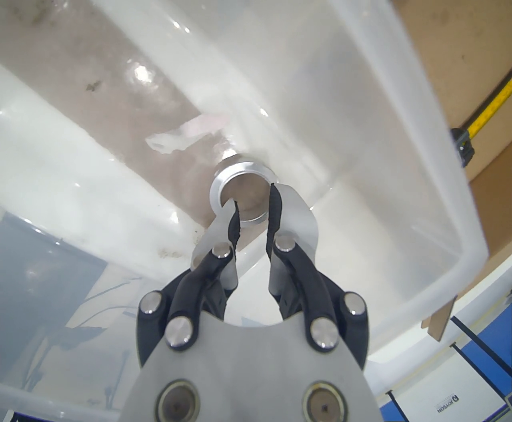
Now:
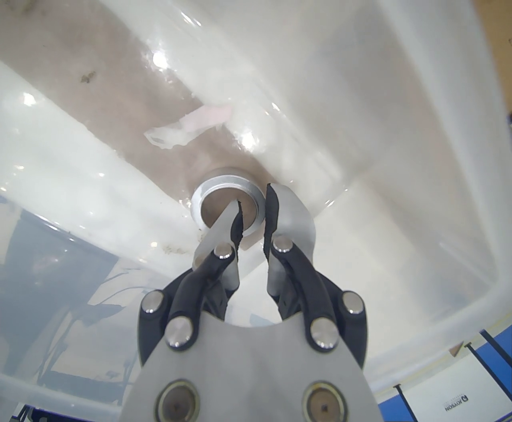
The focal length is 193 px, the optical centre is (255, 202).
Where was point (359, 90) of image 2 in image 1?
[337, 102]
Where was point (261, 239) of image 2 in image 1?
[254, 240]
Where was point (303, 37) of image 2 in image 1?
[289, 56]
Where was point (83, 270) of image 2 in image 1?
[74, 279]
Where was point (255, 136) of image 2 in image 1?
[247, 141]
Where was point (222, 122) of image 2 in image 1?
[218, 129]
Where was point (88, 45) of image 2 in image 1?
[94, 56]
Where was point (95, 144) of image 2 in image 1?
[96, 149]
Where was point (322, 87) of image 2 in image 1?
[306, 99]
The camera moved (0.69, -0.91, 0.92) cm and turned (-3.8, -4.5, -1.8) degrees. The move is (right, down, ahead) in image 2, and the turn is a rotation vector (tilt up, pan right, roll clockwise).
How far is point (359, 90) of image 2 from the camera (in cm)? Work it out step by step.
Same point in image 1: (337, 102)
Lens distortion: small
With the camera's turn undone = (337, 102) rotated by (3.8, 4.5, 1.8) degrees = (363, 84)
Parallax in y = 84 - 90 = -6 px, too small to triangulate
Depth ~ 10.8 cm
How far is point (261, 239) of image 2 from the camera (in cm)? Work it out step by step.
Same point in image 1: (254, 240)
Lens distortion: small
With the camera's turn undone = (254, 240) rotated by (3.8, 4.5, 1.8) degrees = (268, 227)
Parallax in y = 227 - 239 = -12 px
Pixels from centre = 227 - 202 = 25 px
Depth = (focal length * move down - pixels from centre * move ahead) / parallax = (193 * (-0.91) - 25 * 0.92) / (-12) = (-175.63 - 23) / (-12) = -198.63 / (-12) = 16.6 cm
